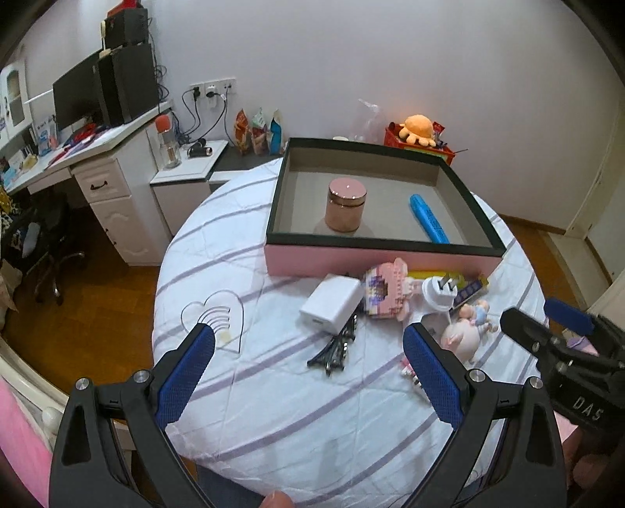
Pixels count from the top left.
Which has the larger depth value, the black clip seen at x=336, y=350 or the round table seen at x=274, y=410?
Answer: The black clip
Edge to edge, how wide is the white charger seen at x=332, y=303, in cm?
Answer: Roughly 4.1 centimetres
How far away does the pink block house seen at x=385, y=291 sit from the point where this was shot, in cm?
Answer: Roughly 22.2 centimetres
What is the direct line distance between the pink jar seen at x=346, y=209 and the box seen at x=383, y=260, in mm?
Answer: Roughly 77 millimetres
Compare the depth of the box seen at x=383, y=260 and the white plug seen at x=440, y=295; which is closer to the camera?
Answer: The white plug
